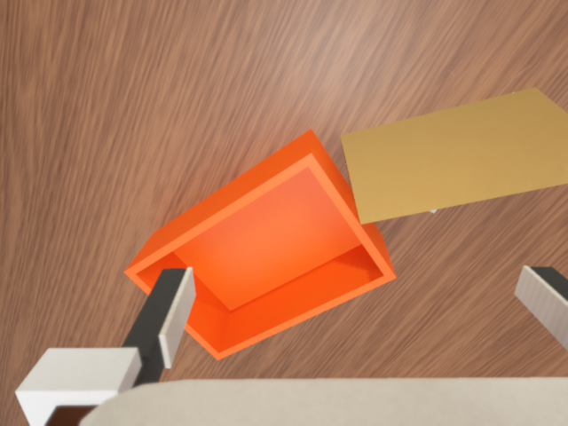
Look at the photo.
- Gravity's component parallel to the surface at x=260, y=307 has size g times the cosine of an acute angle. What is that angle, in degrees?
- 0°
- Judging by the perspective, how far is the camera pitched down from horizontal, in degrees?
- 62°
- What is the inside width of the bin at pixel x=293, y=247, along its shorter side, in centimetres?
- 8.4 centimetres
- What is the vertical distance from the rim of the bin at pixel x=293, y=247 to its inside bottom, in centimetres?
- 4.3 centimetres
